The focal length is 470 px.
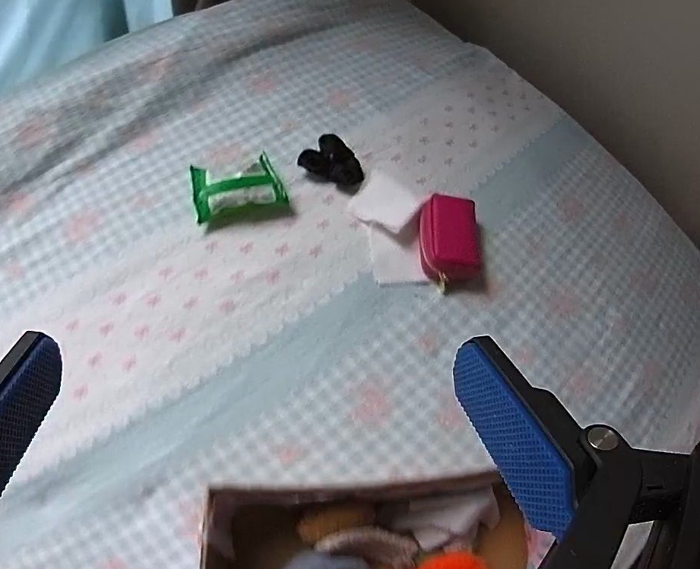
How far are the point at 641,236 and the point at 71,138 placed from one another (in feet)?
2.805

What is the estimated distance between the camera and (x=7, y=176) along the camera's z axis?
0.464m

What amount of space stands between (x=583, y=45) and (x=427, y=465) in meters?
0.789

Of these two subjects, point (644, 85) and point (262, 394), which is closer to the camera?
point (262, 394)

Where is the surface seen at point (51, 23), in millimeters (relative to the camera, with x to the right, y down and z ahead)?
(-566, -495, 665)

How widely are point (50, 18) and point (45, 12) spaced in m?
0.018

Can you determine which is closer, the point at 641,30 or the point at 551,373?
the point at 551,373

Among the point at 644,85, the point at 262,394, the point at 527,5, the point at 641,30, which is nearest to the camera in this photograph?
the point at 262,394

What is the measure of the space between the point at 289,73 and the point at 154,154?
0.812 ft

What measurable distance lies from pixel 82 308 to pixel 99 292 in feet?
0.086

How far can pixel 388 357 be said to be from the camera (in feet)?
1.628

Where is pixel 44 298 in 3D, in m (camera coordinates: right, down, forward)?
(-0.330, 0.027, 0.436)

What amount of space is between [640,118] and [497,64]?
1.025 feet

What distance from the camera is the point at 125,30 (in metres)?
0.823

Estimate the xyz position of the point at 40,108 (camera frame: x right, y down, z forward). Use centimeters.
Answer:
(-40.6, -22.5, 49.0)

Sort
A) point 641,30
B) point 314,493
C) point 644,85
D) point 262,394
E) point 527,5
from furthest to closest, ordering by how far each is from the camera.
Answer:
1. point 527,5
2. point 644,85
3. point 641,30
4. point 262,394
5. point 314,493

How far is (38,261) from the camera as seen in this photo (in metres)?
0.451

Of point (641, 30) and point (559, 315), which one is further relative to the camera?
point (641, 30)

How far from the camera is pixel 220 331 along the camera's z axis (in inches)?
18.51

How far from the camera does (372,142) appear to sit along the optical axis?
0.624 metres

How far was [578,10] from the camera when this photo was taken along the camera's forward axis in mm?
709

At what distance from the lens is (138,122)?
552mm

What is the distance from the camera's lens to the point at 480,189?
2.046ft
